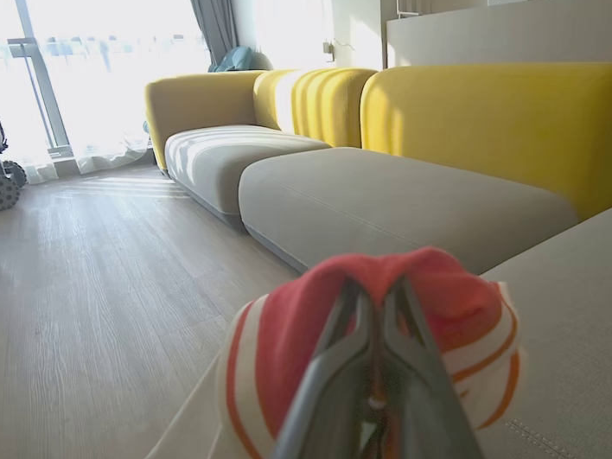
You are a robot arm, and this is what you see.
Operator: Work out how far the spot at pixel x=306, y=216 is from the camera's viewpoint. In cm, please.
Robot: About 130.7 cm.
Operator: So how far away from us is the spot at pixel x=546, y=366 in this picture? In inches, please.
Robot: About 17.9 in.
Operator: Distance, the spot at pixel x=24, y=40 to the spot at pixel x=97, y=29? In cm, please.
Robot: About 48.6 cm.
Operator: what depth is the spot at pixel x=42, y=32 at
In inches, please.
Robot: About 135.2 in.
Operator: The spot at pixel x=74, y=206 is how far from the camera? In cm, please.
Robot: About 281.6 cm.
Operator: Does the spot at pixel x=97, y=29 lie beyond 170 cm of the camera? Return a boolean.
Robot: True
